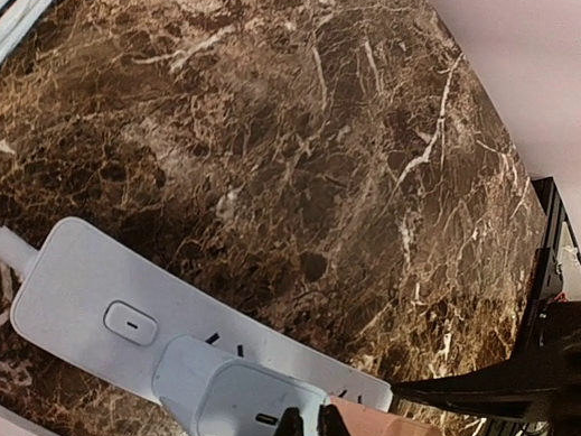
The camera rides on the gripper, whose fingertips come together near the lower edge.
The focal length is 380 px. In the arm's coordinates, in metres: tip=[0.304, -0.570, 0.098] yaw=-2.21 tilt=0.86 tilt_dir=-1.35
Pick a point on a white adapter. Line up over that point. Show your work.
White adapter: pixel (228, 401)
Where the gripper would land: (202, 371)
Gap right in the picture ≈ -0.020 m (as if seen from straight overhead; perspective puts the point's pixel right of the landing spot)
Gap up in the picture ≈ 0.007 m (as if seen from straight overhead; perspective puts the point's pixel below the landing spot)
Picture right, in the arm's axes = (cos(yaw), sin(yaw)) = (cos(-2.21), sin(-2.21)) = (-0.597, -0.803)
Picture up, in the arm's axes = (-sin(yaw), cos(yaw)) = (0.803, -0.597)
Move = gap right × picture right + gap up × picture up = -0.020 × (-0.597, -0.803) + 0.007 × (0.803, -0.597) = (0.018, 0.012) m
Goal = tip + move = (0.304, -0.570) + (0.018, 0.012) = (0.322, -0.558) m
Distance to move = √(0.018² + 0.012²) = 0.022 m
Lined up before the move (within 0.02 m)? 0.022 ≥ 0.02, so no
